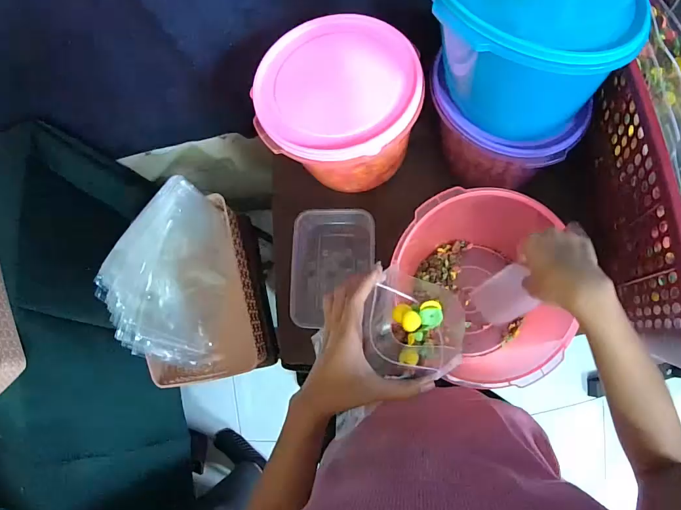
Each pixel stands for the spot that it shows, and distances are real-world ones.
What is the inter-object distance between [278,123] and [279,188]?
0.184 meters

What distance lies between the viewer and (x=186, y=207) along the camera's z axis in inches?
26.11

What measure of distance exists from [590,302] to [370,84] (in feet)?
1.093

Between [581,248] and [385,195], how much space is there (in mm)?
338

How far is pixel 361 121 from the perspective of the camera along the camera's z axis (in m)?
0.437

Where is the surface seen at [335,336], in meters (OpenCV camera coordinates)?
(-0.005, 0.069, 0.338)

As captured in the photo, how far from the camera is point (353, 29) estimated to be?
44.8 cm

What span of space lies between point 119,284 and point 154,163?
41.4 centimetres

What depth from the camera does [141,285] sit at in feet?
2.162

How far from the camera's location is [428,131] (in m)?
0.575

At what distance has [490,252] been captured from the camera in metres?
0.573

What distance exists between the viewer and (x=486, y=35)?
257 millimetres

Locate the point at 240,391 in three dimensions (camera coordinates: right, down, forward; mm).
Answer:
(-341, 462, 1273)

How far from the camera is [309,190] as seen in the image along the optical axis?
61.2 cm

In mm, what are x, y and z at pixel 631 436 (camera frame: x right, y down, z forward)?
(238, 161, 248)

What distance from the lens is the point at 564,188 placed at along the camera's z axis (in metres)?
1.028

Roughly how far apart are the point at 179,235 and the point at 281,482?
47.9cm
